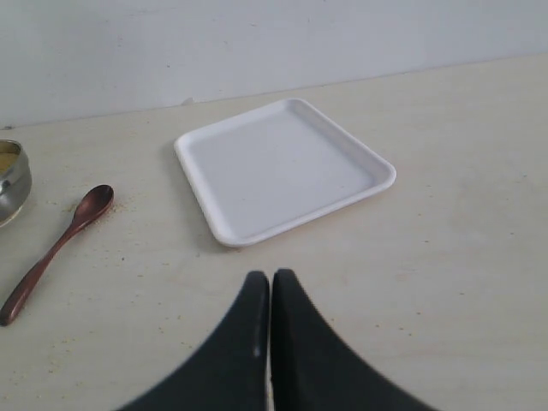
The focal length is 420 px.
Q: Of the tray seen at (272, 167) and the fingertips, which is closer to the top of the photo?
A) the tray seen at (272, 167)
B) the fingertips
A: A
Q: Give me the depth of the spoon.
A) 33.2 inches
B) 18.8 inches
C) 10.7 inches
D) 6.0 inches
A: B
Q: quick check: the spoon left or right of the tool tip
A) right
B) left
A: B
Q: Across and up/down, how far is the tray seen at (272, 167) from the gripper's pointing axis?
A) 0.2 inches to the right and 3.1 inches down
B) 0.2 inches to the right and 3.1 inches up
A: A
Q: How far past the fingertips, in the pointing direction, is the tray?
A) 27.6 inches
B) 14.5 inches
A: B
